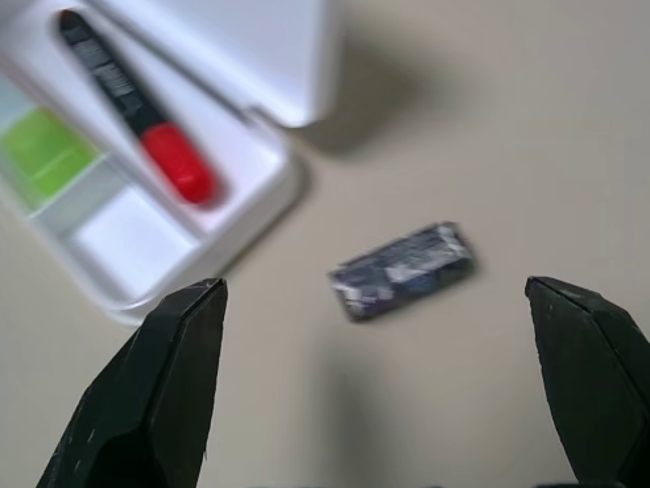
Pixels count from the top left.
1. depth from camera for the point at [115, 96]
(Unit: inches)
Looks like 8.2 in.
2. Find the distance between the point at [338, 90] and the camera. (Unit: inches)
It's 8.4 in away.
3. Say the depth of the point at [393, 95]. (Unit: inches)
8.2 in or so.
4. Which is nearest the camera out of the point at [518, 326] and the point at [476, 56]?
It's the point at [518, 326].
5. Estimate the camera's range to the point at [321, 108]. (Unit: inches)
I'd say 6.8 in.
